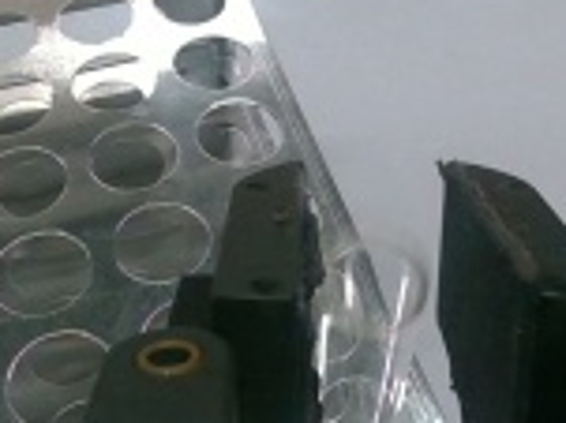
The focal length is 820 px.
Prompt: closest to cam between the spot at pixel (249,121) and the spot at pixel (414,215)?
Response: The spot at pixel (249,121)

Prompt: Q: distance between the metal tube rack at pixel (43,222) and the spot at pixel (414,215)? Round it. Spell it out.
Response: Thirteen centimetres

Prompt: From the camera, how far is the metal tube rack at pixel (43,222)? Round it. Spell it out.
Response: Sixteen centimetres

